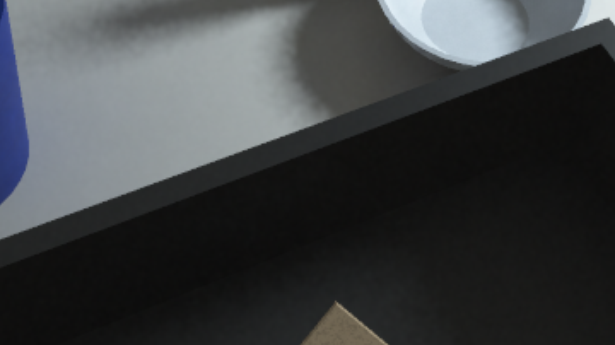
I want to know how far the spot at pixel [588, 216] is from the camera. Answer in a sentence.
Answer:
It's about 414 millimeters away.
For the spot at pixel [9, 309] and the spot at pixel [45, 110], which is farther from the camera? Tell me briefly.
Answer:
Farther: the spot at pixel [45, 110]
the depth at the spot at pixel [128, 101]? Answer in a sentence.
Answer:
Its depth is about 455 millimeters.
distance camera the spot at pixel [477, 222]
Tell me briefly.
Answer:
Estimated at 413 millimeters.
